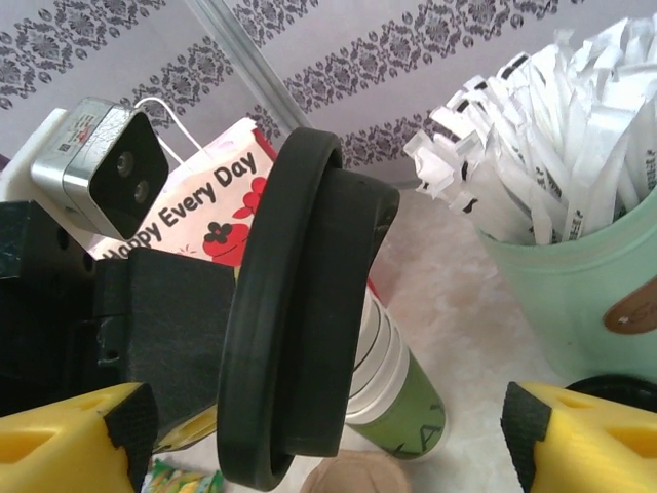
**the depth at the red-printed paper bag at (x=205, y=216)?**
Roughly 403mm from the viewpoint.

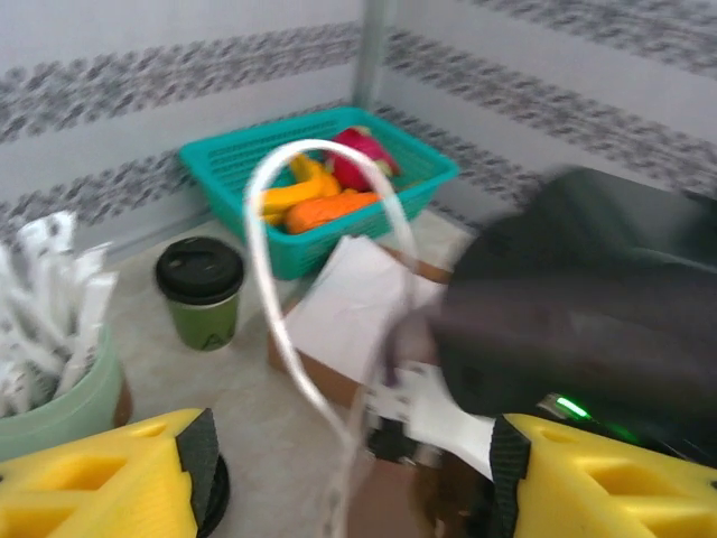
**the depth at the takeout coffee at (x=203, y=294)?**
Roughly 415mm from the viewpoint.

